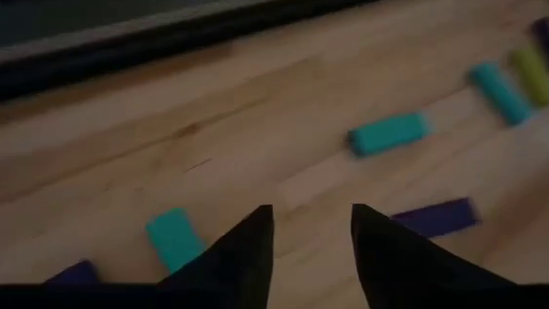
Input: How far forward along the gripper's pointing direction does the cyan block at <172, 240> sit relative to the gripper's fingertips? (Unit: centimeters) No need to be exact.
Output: about 7 centimeters
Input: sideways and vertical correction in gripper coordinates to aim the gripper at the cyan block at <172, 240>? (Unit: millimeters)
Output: 78 millimeters left, 55 millimeters down
